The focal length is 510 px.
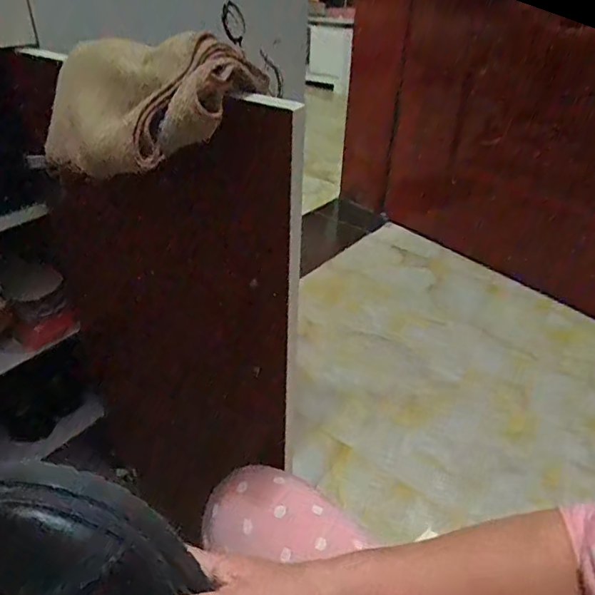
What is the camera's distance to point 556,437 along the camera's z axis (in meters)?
1.221

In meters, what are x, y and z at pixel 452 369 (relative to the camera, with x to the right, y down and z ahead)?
(0.440, 0.204, 1.456)

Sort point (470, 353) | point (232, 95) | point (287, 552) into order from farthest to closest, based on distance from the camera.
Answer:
point (470, 353) > point (287, 552) > point (232, 95)

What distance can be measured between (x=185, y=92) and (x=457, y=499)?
0.951 metres

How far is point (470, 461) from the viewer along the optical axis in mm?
1094

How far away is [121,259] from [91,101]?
0.795 ft

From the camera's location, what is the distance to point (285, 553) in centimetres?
42.9

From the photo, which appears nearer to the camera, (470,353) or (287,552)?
(287,552)

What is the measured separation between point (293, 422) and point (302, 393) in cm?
14.6

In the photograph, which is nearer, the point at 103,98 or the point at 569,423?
the point at 103,98

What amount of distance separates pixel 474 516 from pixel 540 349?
56.5 cm

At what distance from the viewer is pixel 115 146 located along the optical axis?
1.044 ft

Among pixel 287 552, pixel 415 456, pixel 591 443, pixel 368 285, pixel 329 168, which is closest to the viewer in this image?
pixel 287 552

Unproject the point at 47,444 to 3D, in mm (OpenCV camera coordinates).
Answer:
(-333, 195, 683)

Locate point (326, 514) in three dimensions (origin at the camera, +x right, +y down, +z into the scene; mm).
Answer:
(26, 195, 460)

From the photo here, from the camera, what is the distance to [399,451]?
1115mm

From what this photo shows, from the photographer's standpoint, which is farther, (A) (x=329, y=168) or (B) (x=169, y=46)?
(A) (x=329, y=168)

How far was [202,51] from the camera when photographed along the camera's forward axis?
1.119 feet

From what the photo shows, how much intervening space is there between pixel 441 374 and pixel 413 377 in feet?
0.672

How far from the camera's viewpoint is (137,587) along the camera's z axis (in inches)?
11.82

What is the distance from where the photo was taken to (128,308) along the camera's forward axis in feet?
2.004

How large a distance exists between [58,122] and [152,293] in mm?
251

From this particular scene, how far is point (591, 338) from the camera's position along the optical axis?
4.932 feet
